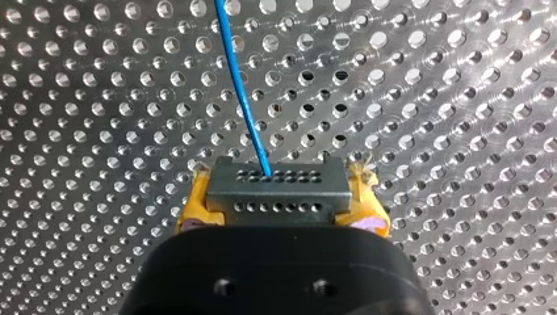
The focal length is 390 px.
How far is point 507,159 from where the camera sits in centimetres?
22.9

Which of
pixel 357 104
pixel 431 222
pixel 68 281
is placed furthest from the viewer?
pixel 68 281

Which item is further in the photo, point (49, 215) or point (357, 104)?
point (49, 215)

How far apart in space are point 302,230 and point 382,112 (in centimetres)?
15.5

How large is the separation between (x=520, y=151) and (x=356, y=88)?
3.96 inches

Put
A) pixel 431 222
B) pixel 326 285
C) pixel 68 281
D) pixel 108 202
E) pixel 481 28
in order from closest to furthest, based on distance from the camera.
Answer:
pixel 326 285
pixel 481 28
pixel 431 222
pixel 108 202
pixel 68 281

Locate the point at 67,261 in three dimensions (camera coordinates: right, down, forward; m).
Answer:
(-0.176, 0.078, 0.330)

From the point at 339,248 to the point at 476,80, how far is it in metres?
0.170

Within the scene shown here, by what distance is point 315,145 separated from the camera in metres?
0.244

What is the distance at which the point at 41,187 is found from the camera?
297 mm

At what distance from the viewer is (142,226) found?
0.981 ft

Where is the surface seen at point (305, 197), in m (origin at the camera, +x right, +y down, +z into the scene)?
(0.008, 0.009, 0.122)

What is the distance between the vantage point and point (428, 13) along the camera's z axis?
0.658ft

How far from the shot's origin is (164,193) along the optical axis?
0.925 ft

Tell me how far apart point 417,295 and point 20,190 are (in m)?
0.318

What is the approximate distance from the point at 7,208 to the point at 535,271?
388 mm

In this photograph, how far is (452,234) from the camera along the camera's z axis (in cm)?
25.9

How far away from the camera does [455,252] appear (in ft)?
0.875

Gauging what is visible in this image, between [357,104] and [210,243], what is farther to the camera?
[357,104]

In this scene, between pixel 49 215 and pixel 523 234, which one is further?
pixel 49 215

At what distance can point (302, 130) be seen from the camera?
0.241 meters

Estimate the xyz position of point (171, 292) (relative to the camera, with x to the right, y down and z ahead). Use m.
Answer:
(-0.020, 0.023, 0.074)

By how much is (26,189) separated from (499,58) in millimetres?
328
